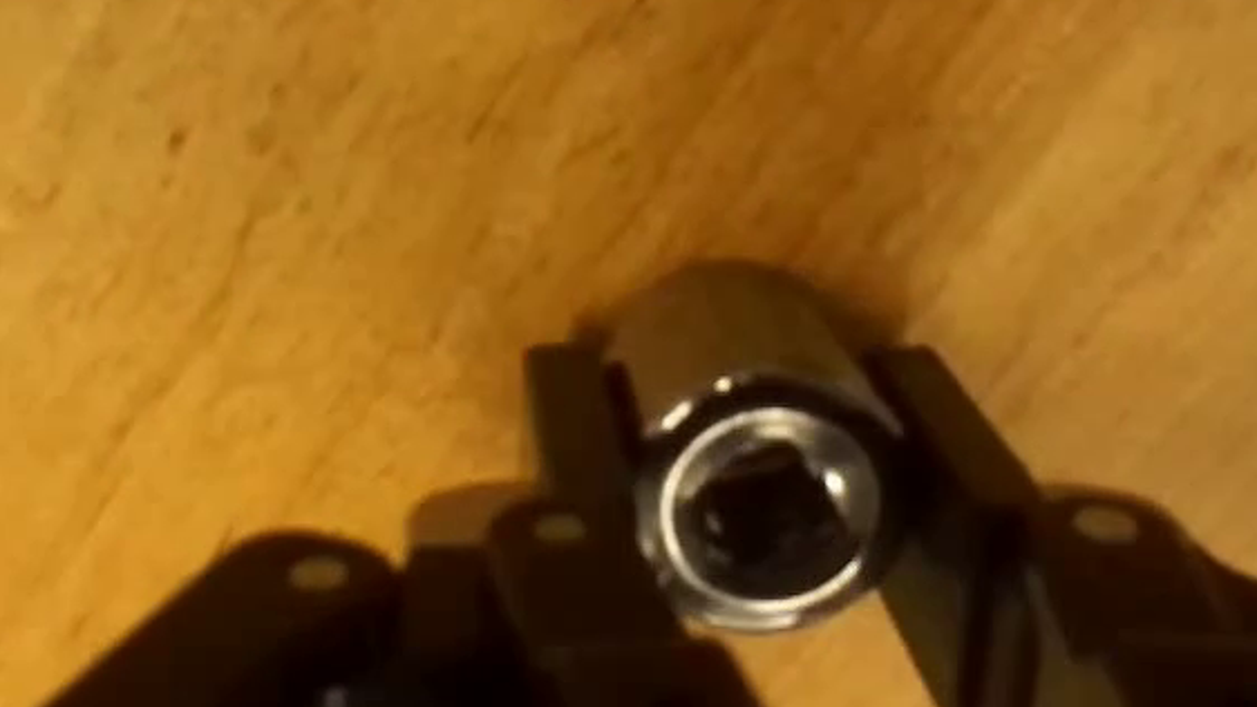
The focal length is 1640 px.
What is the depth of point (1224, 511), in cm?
17.2
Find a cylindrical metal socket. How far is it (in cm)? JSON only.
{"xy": [759, 408], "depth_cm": 14.6}
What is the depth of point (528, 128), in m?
0.165
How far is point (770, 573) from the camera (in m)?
0.150
